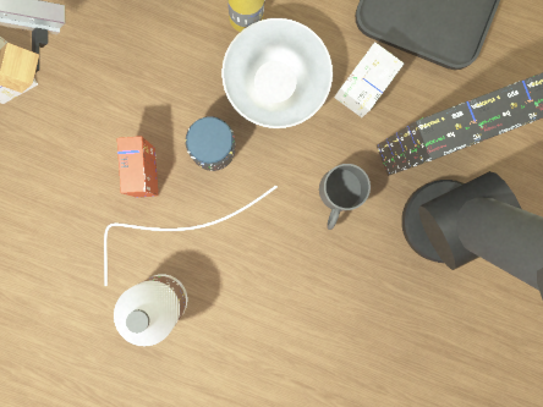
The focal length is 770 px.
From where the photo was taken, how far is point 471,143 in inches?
40.73

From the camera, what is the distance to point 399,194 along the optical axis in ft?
4.40

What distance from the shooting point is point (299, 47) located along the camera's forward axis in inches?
51.83

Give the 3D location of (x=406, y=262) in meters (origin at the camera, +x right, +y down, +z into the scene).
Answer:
(0.235, 0.102, 1.337)

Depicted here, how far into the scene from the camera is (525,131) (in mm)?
1352

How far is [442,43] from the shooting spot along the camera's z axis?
1.35 meters

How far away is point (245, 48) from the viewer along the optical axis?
130.6 centimetres

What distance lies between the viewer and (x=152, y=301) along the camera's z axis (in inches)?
41.65

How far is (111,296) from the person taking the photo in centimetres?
131.8

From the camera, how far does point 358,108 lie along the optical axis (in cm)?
129.2

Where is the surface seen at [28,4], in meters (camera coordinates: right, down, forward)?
(-0.310, -0.255, 0.972)
